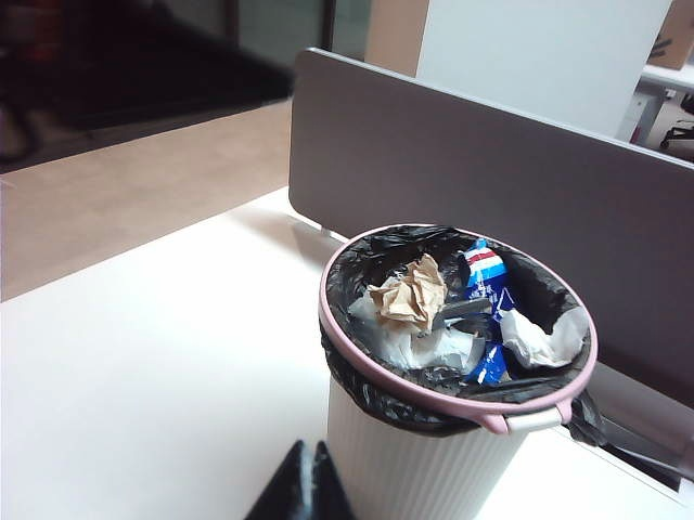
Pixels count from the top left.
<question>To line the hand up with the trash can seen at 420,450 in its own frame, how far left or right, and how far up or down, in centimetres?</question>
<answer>right 5.9 centimetres, down 25.9 centimetres</answer>
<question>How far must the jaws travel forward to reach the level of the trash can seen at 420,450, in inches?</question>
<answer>7.8 inches</answer>
